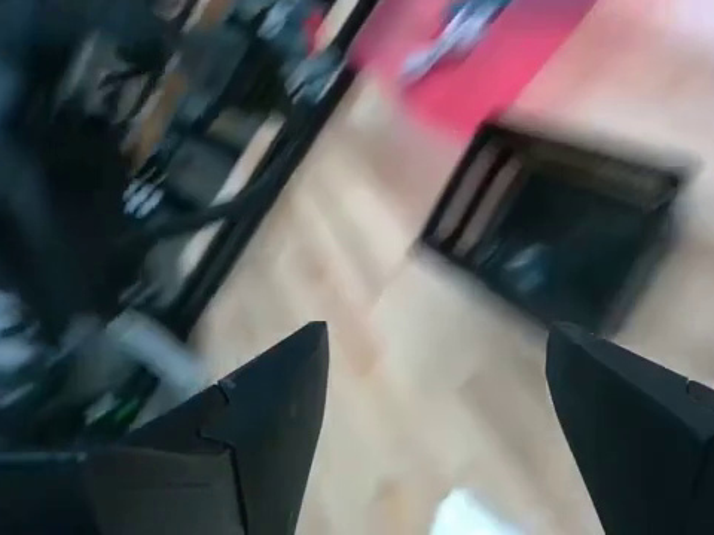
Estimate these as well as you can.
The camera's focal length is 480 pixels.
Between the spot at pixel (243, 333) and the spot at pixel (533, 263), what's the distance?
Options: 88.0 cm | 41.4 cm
41.4 cm
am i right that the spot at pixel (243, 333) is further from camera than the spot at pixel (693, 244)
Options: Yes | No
Yes
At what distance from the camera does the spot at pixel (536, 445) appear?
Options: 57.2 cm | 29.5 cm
29.5 cm
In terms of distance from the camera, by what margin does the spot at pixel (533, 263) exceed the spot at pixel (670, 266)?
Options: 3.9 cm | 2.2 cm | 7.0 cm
7.0 cm
